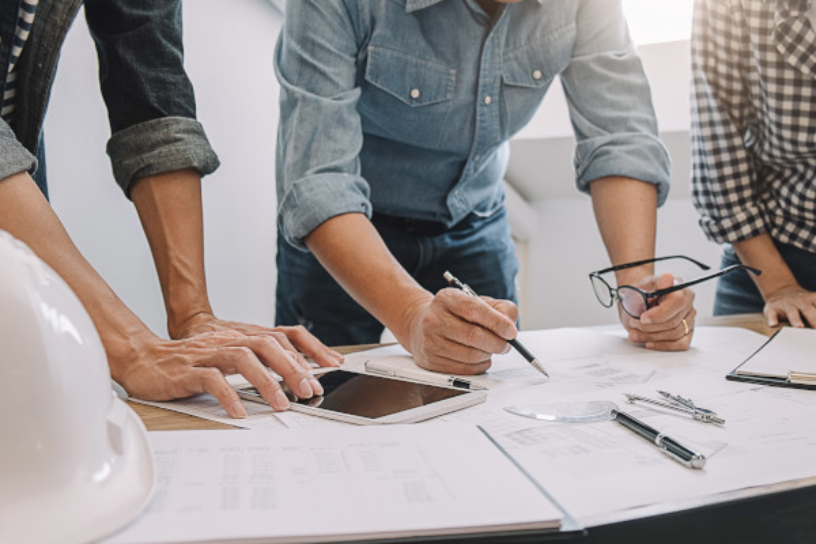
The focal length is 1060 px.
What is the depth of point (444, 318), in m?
0.97
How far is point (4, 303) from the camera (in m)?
0.64
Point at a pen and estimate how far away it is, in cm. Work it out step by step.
Position in the image: (425, 377)
Opposite edges: (365, 366), (486, 388)
Size in pixels = √((486 − 365)² + (388 − 366)²) = 123 px
True size ≈ 10.9 cm
Depth = focal length × true size ÷ size in pixels = 1060 × 10.9 ÷ 123 = 93.9 cm
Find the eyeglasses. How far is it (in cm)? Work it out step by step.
Position in the image: (646, 298)
Opposite edges: (596, 295), (758, 268)
Size in pixels = √((758 − 596)² + (295 − 268)²) = 164 px
True size ≈ 17.5 cm
Depth = focal length × true size ÷ size in pixels = 1060 × 17.5 ÷ 164 = 113.1 cm
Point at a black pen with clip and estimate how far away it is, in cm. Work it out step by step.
Position in the image: (509, 342)
Opposite edges: (446, 271), (548, 377)
Size in pixels = √((548 − 446)² + (377 − 271)²) = 147 px
True size ≈ 14.0 cm
Depth = focal length × true size ÷ size in pixels = 1060 × 14.0 ÷ 147 = 101.0 cm
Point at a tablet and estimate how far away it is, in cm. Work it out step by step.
Position in the image: (376, 399)
Opposite edges: (240, 393), (484, 399)
Size in pixels = √((484 − 240)² + (399 − 393)²) = 244 px
True size ≈ 19.7 cm
Depth = focal length × true size ÷ size in pixels = 1060 × 19.7 ÷ 244 = 85.6 cm
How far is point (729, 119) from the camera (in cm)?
136.1
